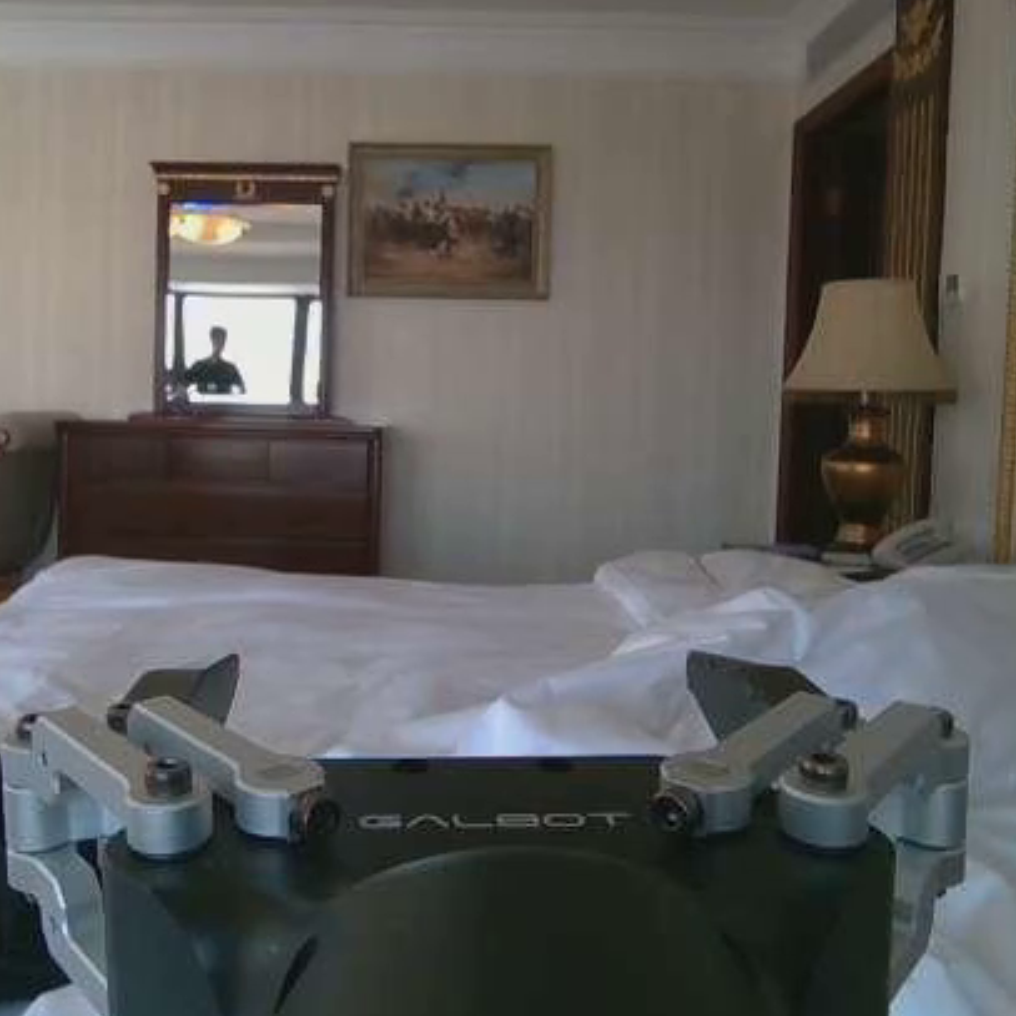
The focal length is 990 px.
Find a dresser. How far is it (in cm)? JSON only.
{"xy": [203, 490], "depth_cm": 344.7}
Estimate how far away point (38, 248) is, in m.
3.91
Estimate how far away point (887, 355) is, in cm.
245.6
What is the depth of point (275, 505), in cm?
344.3
